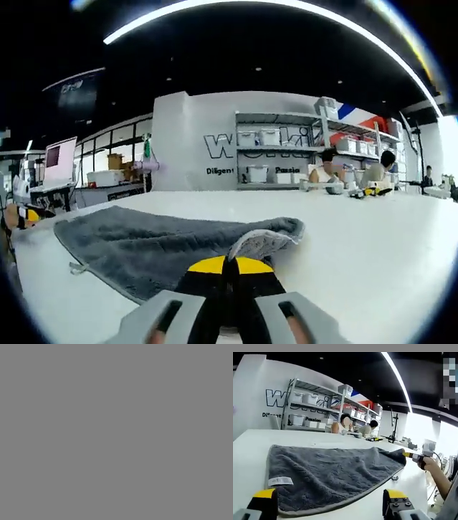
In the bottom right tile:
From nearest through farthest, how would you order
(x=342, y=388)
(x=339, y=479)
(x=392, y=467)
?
(x=339, y=479) < (x=392, y=467) < (x=342, y=388)

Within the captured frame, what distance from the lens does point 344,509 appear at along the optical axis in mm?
132

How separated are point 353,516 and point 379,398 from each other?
5.564 meters

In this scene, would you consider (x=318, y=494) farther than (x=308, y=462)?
No

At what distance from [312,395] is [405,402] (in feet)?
16.335

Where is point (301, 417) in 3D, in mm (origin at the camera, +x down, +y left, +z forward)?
(-460, 1053, 2181)

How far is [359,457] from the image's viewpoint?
398mm

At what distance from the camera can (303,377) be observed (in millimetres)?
2320

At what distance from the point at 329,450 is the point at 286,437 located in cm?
34.3

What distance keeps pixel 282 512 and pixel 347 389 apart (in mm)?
3257

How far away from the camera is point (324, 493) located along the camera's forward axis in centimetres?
14.5

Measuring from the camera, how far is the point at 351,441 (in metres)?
0.947

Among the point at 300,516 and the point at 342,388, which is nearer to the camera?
the point at 300,516

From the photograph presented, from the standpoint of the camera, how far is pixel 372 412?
4.732 m

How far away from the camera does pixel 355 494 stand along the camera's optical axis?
16.9cm

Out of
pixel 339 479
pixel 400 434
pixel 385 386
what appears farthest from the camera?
pixel 400 434

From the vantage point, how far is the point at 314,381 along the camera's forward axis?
261.0 centimetres

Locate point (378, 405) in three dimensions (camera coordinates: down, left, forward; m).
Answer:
(-1.746, -1.908, 5.232)

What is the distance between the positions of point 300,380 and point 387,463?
2.319 m

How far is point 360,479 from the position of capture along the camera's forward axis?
23.5cm

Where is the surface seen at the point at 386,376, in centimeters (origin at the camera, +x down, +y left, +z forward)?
(-204.7, -145.7, 268.8)

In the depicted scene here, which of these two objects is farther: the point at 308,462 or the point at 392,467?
the point at 392,467

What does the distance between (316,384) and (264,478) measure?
99.37 inches
